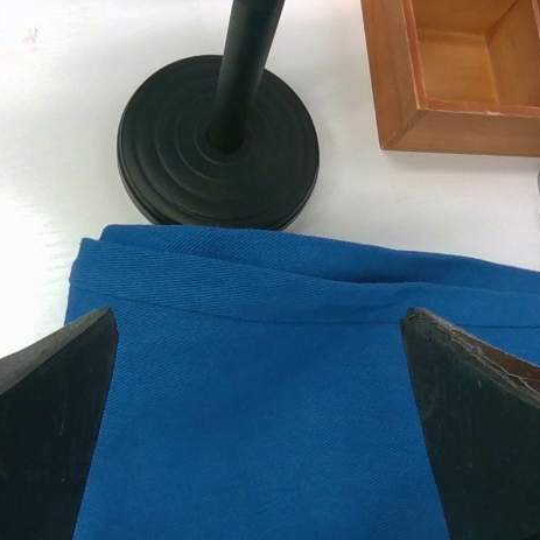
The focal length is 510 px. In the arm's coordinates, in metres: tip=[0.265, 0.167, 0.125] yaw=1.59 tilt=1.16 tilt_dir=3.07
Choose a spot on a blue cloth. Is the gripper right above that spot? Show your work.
Blue cloth: at (261, 446)
Spot straight below the gripper: (223, 344)
Gap right in the image ≈ 0.022 m
Gap up in the image ≈ -0.044 m
Image right, in the arm's axes = (cos(yaw), sin(yaw)) = (cos(1.59), sin(1.59)) = (-0.019, 1.000)
Image up, in the arm's axes = (-sin(yaw), cos(yaw)) = (-1.000, -0.019)
Move = gap right * image right + gap up * image up = 0.022 * (-0.019, 1.000) + (-0.044) * (-1.000, -0.019) = (0.044, 0.023) m
Target = tip + move = (0.265, 0.167) + (0.044, 0.023) = (0.309, 0.190) m
Distance to move = sqrt(0.044^2 + 0.023^2) = 0.050 m
Lined up (within 0.02 m)? 0.050 >= 0.02, so no
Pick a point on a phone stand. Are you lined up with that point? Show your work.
Phone stand: at (217, 146)
Spot straight below the gripper: (223, 344)
Gap right in the image ≈ -0.002 m
Gap up in the image ≈ 0.107 m
Image right, in the arm's axes = (cos(yaw), sin(yaw)) = (cos(1.59), sin(1.59)) = (-0.019, 1.000)
Image up, in the arm's axes = (-sin(yaw), cos(yaw)) = (-1.000, -0.019)
Move = gap right * image right + gap up * image up = -0.002 * (-0.019, 1.000) + 0.107 * (-1.000, -0.019) = (-0.107, -0.004) m
Target = tip + move = (0.265, 0.167) + (-0.107, -0.004) = (0.158, 0.163) m
Distance to move = sqrt((-0.107)^2 + (-0.004)^2) = 0.107 m
Lined up (within 0.02 m)? 0.107 >= 0.02, so no
